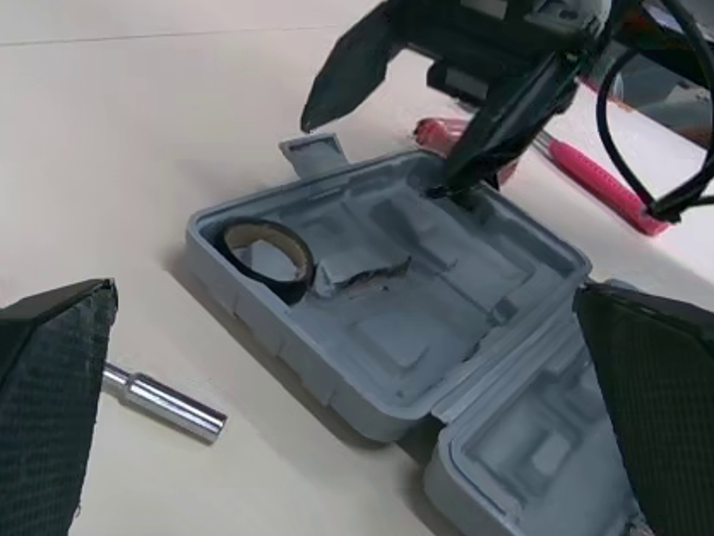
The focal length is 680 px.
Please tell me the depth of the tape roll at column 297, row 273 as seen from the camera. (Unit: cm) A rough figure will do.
About 27 cm from the camera.
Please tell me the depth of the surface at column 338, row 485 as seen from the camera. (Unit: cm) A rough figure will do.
About 21 cm from the camera.
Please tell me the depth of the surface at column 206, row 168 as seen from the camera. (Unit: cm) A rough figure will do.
About 32 cm from the camera.
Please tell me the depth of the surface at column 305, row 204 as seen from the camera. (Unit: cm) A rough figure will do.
About 31 cm from the camera.
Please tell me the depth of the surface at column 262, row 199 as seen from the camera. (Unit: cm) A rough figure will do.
About 29 cm from the camera.
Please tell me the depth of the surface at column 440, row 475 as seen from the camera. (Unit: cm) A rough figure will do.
About 21 cm from the camera.
